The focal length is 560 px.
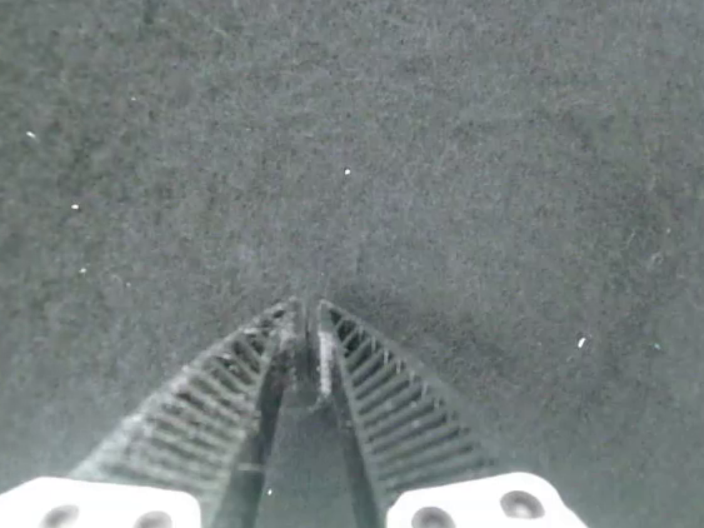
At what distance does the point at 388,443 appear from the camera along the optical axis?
94 millimetres

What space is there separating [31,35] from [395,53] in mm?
93

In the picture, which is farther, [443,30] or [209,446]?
[443,30]

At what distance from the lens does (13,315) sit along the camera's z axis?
0.145 m

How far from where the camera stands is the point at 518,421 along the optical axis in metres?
0.157

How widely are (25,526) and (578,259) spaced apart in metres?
0.140

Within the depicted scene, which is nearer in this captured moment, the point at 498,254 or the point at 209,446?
the point at 209,446

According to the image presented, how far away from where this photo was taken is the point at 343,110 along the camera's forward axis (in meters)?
0.151

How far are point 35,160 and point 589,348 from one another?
0.156m

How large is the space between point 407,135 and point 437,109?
1.1 cm

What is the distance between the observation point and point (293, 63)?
15.0 cm

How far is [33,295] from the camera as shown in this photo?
146mm

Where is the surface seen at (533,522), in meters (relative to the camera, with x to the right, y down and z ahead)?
(0.025, 0.035, 0.077)

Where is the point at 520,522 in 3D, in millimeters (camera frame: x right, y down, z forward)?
(23, 35, 78)

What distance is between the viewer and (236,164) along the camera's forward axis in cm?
14.9

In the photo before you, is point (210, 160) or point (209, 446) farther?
point (210, 160)

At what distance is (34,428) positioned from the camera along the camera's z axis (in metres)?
0.147

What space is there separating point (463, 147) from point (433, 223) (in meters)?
0.023

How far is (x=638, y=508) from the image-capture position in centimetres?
16.1

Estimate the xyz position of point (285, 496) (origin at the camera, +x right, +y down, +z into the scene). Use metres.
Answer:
(-0.016, 0.057, 0.141)
